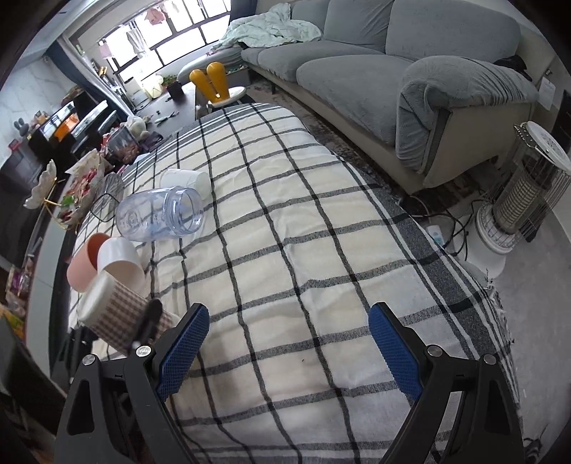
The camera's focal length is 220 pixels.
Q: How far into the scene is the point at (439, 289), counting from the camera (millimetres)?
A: About 162 millimetres.
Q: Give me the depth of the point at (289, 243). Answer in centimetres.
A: The depth is 22 centimetres.
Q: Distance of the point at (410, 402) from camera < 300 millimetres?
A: yes
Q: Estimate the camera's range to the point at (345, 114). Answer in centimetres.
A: Depth: 65 centimetres.
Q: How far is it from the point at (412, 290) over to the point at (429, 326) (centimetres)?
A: 4 centimetres
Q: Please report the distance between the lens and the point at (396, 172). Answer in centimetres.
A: Maybe 61 centimetres.
